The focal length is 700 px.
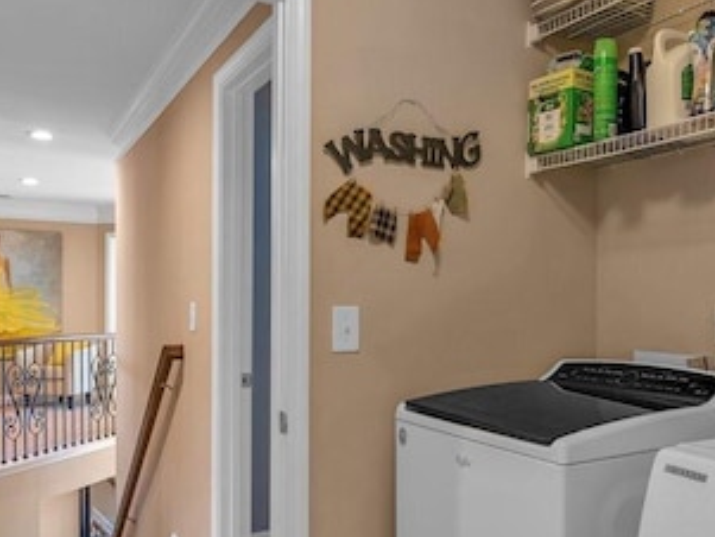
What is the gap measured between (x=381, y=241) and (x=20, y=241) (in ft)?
25.7

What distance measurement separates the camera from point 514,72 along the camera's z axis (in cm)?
213

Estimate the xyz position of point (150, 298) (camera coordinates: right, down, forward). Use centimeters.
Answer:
(-117, 19, 427)

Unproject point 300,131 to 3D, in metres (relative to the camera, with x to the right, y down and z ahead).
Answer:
(-0.13, -0.34, 1.83)

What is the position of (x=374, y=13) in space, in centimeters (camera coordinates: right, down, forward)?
(5, -67, 194)

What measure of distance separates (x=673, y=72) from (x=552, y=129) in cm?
38

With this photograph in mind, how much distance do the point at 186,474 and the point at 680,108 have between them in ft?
8.69

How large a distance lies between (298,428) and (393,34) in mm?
1079

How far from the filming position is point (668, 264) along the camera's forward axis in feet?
6.48

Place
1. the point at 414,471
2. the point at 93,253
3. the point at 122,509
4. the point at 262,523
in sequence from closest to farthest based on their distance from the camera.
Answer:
the point at 414,471
the point at 262,523
the point at 122,509
the point at 93,253

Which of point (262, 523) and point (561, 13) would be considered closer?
point (561, 13)

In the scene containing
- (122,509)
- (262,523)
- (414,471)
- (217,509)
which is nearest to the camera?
(414,471)

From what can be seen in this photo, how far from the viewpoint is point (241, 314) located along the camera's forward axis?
9.17ft

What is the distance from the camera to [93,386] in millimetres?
7918

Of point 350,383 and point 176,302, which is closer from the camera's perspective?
point 350,383

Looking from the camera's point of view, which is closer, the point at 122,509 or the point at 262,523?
the point at 262,523

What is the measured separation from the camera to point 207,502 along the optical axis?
2.95m

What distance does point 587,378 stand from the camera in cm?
181

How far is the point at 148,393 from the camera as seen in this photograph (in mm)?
4054

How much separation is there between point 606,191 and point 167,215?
2.44 meters

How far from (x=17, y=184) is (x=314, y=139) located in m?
6.29

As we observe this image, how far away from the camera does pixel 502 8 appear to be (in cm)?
213

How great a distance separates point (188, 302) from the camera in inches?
134
